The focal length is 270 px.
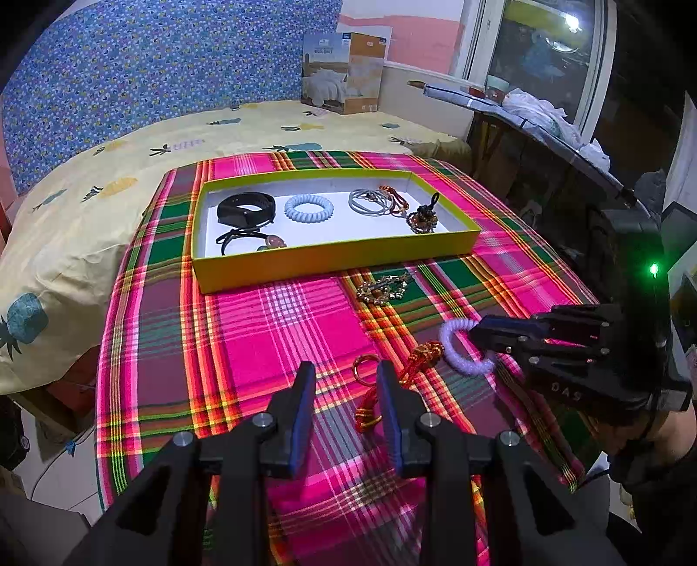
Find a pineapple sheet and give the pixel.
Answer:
(87, 183)

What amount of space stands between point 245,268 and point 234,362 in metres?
0.069

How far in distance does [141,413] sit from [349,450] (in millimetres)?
127

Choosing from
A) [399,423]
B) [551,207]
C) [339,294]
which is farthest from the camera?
[551,207]

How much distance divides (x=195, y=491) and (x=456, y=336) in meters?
0.197

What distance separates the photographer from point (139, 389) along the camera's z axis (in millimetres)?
126

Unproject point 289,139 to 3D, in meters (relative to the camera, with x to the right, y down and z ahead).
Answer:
(-0.176, -0.511, 0.737)

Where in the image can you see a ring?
(355, 372)

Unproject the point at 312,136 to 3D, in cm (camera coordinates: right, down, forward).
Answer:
(-10.8, -55.7, 79.0)

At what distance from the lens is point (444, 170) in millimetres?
481

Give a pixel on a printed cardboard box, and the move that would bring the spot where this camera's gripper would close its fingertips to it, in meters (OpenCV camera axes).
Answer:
(344, 70), offset (0.001, -1.232, 0.891)

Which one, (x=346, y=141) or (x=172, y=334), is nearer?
(x=172, y=334)

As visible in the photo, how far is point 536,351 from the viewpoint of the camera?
136 mm

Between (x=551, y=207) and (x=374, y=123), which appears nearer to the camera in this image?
(x=551, y=207)

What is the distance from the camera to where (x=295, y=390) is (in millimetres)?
96

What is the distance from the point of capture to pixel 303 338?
0.177m

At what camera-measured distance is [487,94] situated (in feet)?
2.025

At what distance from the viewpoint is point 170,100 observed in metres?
0.815

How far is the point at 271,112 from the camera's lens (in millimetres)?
1063

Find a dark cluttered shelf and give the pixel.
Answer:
(566, 144)

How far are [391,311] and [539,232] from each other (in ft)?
2.548
